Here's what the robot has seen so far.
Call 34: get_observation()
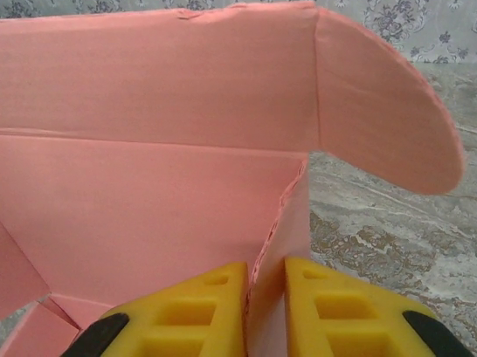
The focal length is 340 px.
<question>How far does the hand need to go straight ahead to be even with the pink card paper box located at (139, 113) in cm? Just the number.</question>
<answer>1.5</answer>
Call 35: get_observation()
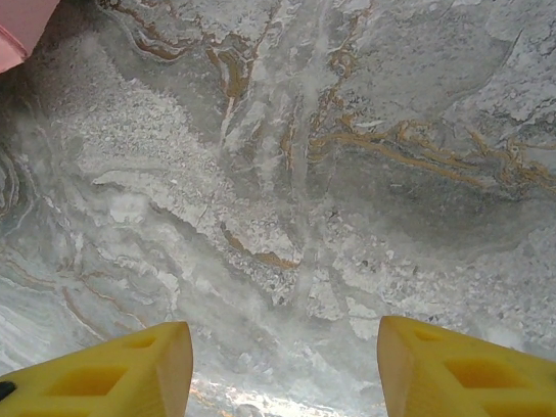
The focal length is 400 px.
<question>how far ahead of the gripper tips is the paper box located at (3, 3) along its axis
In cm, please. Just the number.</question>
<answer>10.4</answer>
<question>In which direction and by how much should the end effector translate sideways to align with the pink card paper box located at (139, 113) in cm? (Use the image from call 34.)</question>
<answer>left: 3.3</answer>
